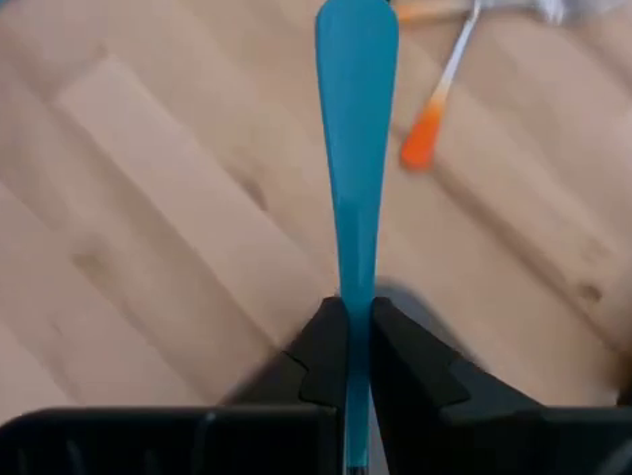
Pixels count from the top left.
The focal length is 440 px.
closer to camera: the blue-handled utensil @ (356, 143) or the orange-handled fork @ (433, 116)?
The blue-handled utensil.
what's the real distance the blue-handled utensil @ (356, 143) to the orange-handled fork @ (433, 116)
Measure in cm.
17.7 cm.
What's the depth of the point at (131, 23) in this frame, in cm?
25.6 cm.
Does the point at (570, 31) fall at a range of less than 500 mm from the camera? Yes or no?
Yes.
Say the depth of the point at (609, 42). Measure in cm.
27.8 cm.
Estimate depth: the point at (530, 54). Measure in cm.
27.2 cm.
